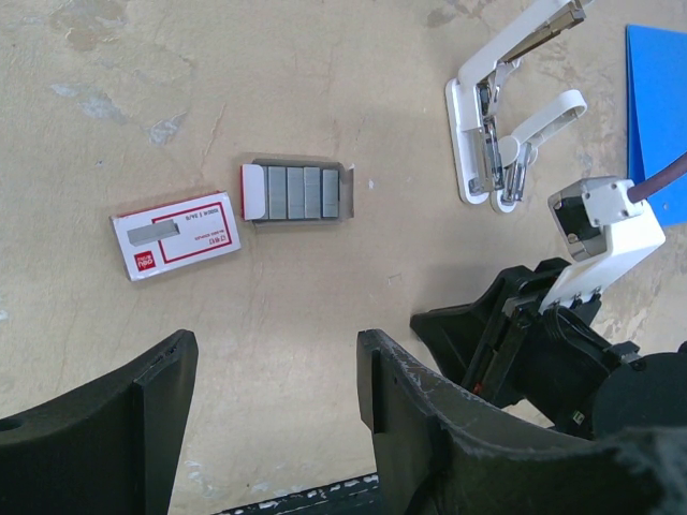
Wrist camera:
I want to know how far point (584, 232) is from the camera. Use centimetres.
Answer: The depth is 25.2 cm.
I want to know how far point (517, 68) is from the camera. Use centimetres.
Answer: The depth is 43.7 cm.
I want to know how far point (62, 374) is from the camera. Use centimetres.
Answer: The depth is 24.6 cm.
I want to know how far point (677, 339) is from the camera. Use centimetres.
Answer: The depth is 64.6 cm.
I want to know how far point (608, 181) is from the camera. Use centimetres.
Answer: The depth is 24.9 cm.
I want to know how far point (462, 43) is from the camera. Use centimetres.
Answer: The depth is 39.7 cm.
